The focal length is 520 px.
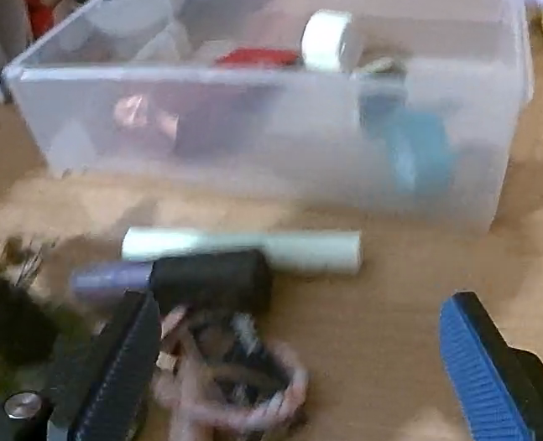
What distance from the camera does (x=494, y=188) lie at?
20.0 centimetres

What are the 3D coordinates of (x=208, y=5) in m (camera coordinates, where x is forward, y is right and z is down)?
(0.358, -0.048, -0.158)

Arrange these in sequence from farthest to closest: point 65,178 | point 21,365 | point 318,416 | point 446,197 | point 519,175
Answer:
point 65,178 → point 519,175 → point 446,197 → point 318,416 → point 21,365

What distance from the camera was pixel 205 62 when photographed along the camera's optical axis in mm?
369

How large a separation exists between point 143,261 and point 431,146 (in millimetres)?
126

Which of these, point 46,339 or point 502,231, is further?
point 502,231

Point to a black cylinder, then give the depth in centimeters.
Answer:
[213,279], 19.7 centimeters

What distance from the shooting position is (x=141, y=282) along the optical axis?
0.21 m

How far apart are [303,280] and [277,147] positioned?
0.194ft

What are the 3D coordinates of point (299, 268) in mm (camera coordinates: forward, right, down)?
(218, 12, 20)

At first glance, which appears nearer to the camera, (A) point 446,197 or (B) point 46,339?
(B) point 46,339

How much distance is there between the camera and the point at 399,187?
219 millimetres

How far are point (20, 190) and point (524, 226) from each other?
0.946 feet

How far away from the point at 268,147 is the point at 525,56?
0.12 metres

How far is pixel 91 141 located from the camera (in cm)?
27.4

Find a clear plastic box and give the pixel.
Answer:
(498, 86)

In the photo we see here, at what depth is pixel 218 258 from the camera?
201mm

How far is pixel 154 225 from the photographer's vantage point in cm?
25.9

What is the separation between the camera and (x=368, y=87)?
183 mm
